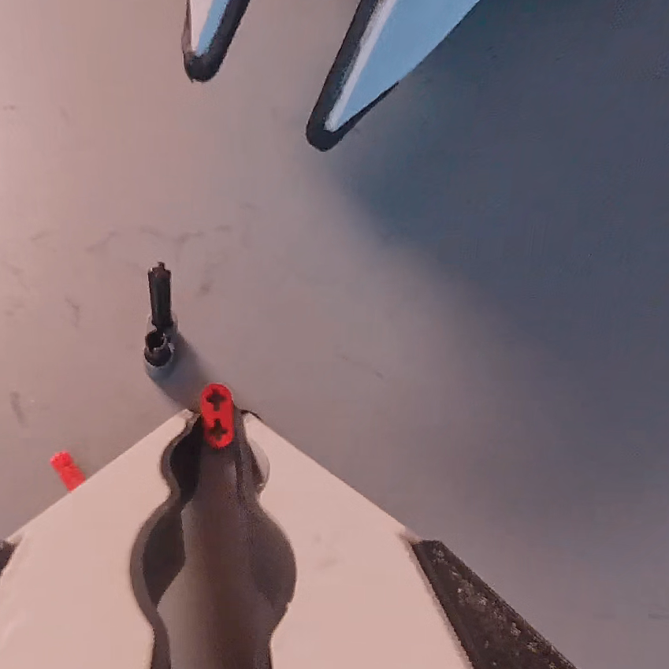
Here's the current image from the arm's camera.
### What's the depth of the spot at [580, 336] in this frame?
18.3 cm

### Is the spot at [349, 436] more in the foreground than the spot at [173, 629]?
no

### depth from camera for the spot at [109, 328]
15.5 cm

